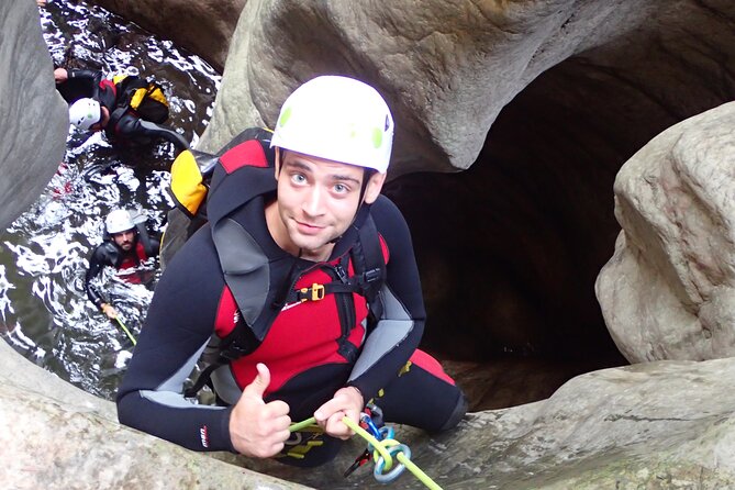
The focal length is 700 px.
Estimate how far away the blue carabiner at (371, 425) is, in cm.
169.0
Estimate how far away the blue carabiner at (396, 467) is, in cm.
148.9
